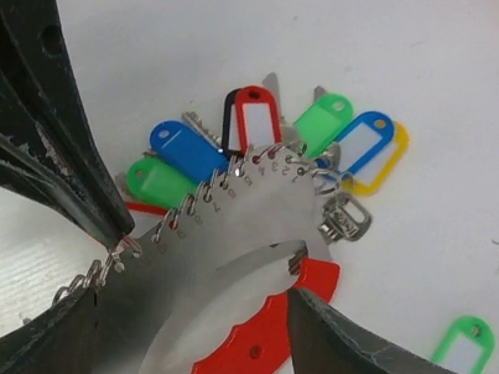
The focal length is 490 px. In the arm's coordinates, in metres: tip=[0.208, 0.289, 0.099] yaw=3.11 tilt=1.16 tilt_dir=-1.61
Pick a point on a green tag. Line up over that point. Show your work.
Green tag: at (155, 183)
Where the gripper would land: (191, 323)
Gap right in the picture: about -0.017 m
Gap up in the picture: about 0.069 m
Picture right, in the arm's axes = (cos(yaw), sin(yaw)) = (cos(3.11), sin(3.11)) = (-1.000, 0.032)
Picture up, in the arm's axes = (-sin(yaw), cos(yaw)) = (-0.032, -1.000)
Move = gap right * picture right + gap up * picture up = -0.017 * (-1.000, 0.032) + 0.069 * (-0.032, -1.000) = (0.015, -0.070) m
New position = tip + move = (0.208, 0.289) + (0.015, -0.070) = (0.223, 0.219) m
Length of the move = sqrt(0.015^2 + (-0.070)^2) = 0.072 m
Lined up already (within 0.02 m)? 0.072 >= 0.02, so no
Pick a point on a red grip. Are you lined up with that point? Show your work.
Red grip: at (254, 351)
Where the gripper would land: (191, 323)
Gap right in the picture: about 0.030 m
Gap up in the picture: about -0.012 m
Picture right, in the arm's axes = (cos(yaw), sin(yaw)) = (cos(3.11), sin(3.11)) = (-1.000, 0.032)
Picture up, in the arm's axes = (-sin(yaw), cos(yaw)) = (-0.032, -1.000)
Move = gap right * picture right + gap up * picture up = 0.030 * (-1.000, 0.032) + (-0.012) * (-0.032, -1.000) = (-0.030, 0.013) m
New position = tip + move = (0.208, 0.289) + (-0.030, 0.013) = (0.178, 0.302) m
Length of the move = sqrt((-0.030)^2 + 0.013^2) = 0.033 m
Lined up (within 0.02 m)? 0.033 >= 0.02, so no
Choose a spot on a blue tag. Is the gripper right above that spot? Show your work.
Blue tag: at (177, 144)
Where the gripper would land: (191, 323)
Gap right in the picture: about -0.006 m
Gap up in the picture: about 0.089 m
Picture right, in the arm's axes = (cos(yaw), sin(yaw)) = (cos(3.11), sin(3.11)) = (-1.000, 0.032)
Picture up, in the arm's axes = (-sin(yaw), cos(yaw)) = (-0.032, -1.000)
Move = gap right * picture right + gap up * picture up = -0.006 * (-1.000, 0.032) + 0.089 * (-0.032, -1.000) = (0.003, -0.089) m
New position = tip + move = (0.208, 0.289) + (0.003, -0.089) = (0.211, 0.200) m
Length of the move = sqrt(0.003^2 + (-0.089)^2) = 0.089 m
Lined up (within 0.02 m)? 0.089 >= 0.02, so no
